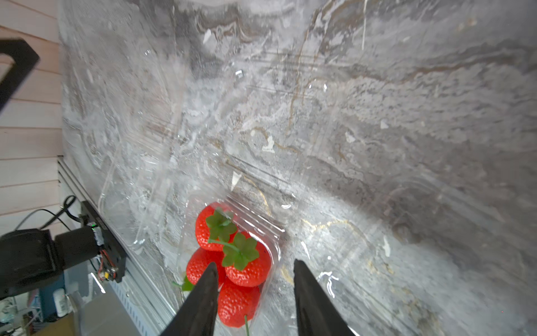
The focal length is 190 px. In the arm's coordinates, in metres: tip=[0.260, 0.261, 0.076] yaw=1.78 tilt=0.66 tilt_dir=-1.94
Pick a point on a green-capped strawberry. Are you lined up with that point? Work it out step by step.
Green-capped strawberry: pixel (215, 226)
Where the gripper would land if lowered vertically: (303, 225)
Gap right in the picture ~ -0.062 m
Gap up in the picture ~ -0.003 m
Picture right, in the arm's axes = (cos(yaw), sin(yaw)) = (cos(1.78), sin(1.78)) = (-0.208, 0.978)
Picture up, in the arm's axes = (-sin(yaw), cos(yaw)) = (-0.978, -0.208)
Move = gap right * picture right + gap up * picture up = -0.062 * (-0.208, 0.978) + (-0.003) * (-0.978, -0.208) = (0.016, -0.060) m
New position = tip + move = (0.260, 0.261) + (0.016, -0.060) = (0.276, 0.201) m
Distance to move = sqrt(0.016**2 + (-0.060)**2) = 0.062 m
Lined up (within 0.02 m)? 0.062 >= 0.02, so no
